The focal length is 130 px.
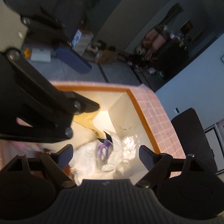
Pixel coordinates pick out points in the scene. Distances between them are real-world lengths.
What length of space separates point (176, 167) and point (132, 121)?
0.816ft

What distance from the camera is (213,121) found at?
1351 millimetres

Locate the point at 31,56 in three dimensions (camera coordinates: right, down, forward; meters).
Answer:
(-0.948, -0.665, 1.207)

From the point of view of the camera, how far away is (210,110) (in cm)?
138.3

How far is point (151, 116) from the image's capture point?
545 millimetres

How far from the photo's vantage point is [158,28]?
214.2 centimetres

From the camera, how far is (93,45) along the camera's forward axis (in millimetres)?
1770

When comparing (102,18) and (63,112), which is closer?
(63,112)

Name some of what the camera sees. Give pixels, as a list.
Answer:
- clear plastic bag (119,151)

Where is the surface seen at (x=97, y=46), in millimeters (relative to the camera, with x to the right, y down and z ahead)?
(-212, -1009, 1809)

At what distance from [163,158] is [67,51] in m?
0.129

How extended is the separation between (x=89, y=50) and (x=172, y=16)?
1906 mm

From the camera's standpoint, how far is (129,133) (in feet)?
1.093

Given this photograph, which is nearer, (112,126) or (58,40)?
(58,40)

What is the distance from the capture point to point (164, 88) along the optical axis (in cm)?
194.0

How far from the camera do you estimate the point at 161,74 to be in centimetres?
308.2

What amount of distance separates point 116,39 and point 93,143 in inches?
93.34

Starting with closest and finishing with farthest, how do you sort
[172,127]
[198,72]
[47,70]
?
[172,127] < [47,70] < [198,72]
